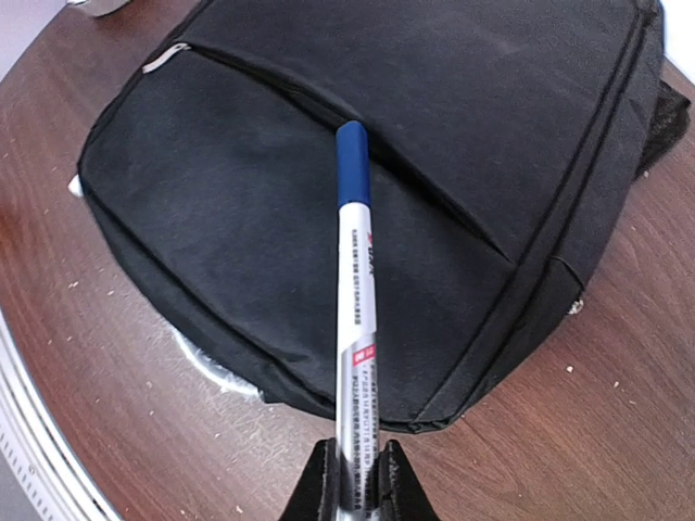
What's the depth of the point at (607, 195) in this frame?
17.6 cm.

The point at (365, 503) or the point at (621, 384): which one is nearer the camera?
The point at (365, 503).

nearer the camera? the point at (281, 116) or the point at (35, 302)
The point at (281, 116).

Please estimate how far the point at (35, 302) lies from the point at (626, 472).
55.9 cm.

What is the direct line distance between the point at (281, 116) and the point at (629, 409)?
30.5 cm.

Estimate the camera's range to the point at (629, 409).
20.7 cm.

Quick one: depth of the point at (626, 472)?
19.8 cm.

